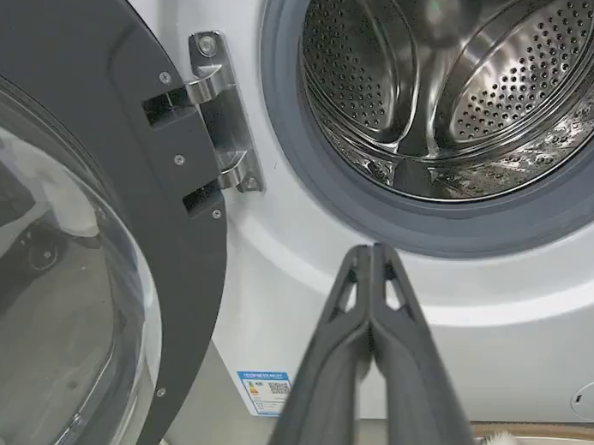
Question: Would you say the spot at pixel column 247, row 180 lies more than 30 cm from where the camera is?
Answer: Yes.

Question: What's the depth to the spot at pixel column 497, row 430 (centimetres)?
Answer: Approximately 40 cm.

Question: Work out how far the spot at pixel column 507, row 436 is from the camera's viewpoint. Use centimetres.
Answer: Approximately 40 cm.

